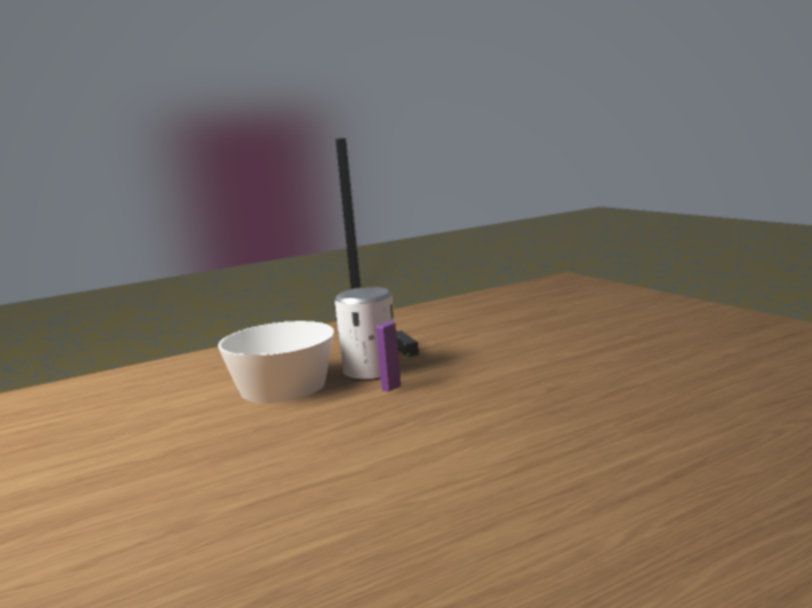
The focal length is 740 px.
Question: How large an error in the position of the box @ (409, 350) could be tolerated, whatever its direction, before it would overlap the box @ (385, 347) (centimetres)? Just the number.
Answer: 10.8

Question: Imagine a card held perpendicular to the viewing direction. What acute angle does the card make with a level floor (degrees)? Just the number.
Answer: 76

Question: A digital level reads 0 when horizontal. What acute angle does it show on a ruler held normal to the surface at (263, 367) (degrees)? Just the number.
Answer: 14

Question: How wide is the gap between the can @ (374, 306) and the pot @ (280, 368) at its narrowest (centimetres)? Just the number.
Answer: 0.8

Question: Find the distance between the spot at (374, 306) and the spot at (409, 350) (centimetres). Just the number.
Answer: 13.0

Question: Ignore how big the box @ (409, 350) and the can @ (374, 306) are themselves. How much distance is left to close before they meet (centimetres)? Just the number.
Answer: 3.3

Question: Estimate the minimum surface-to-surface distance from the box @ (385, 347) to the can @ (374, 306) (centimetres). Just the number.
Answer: 2.7

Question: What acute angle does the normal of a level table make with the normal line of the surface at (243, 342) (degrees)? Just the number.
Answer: 76

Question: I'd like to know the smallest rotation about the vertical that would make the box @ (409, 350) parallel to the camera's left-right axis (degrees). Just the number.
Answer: 70

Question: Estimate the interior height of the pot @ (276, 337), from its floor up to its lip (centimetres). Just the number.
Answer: 6.6

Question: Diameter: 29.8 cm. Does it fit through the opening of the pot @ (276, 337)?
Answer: No.

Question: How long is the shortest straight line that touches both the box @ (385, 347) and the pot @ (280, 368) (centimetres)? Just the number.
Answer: 6.5

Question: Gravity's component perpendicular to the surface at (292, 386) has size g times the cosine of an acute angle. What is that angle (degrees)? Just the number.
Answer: 73

